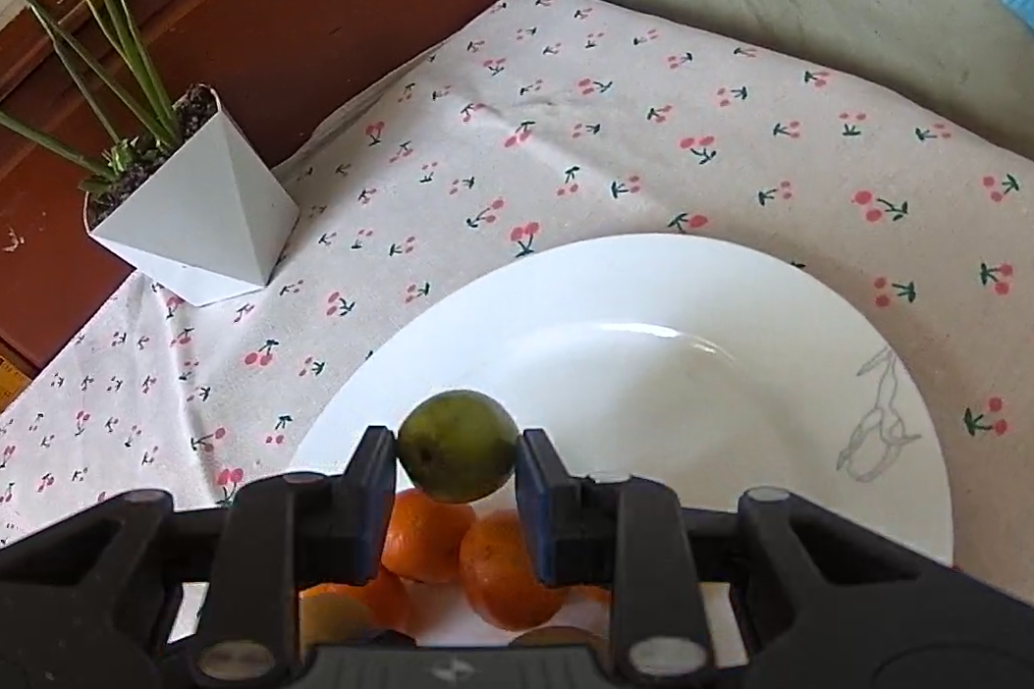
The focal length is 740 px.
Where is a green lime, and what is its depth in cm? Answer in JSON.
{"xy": [458, 447], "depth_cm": 14.1}
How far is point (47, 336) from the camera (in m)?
0.42
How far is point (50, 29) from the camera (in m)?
0.32
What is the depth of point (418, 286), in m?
0.30
